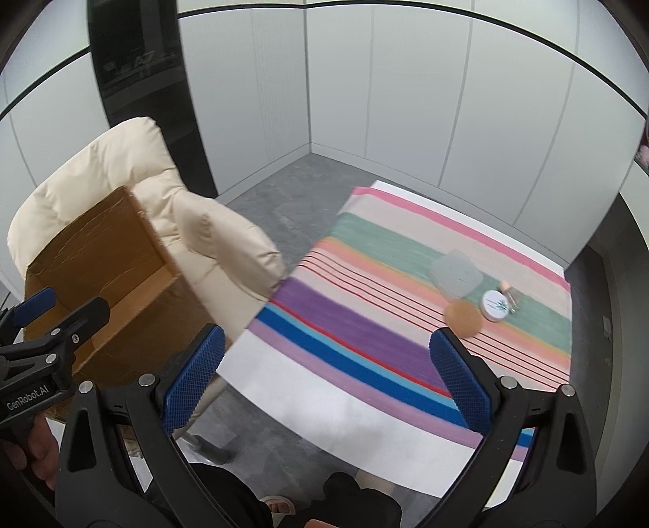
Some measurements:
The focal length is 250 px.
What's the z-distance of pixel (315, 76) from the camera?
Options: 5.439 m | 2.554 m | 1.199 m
1.199 m
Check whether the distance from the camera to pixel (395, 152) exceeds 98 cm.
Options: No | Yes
Yes
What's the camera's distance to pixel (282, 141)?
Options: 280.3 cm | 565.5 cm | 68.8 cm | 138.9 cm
138.9 cm
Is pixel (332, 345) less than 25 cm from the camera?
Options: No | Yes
No
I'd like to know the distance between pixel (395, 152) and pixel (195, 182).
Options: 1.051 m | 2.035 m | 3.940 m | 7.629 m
1.051 m
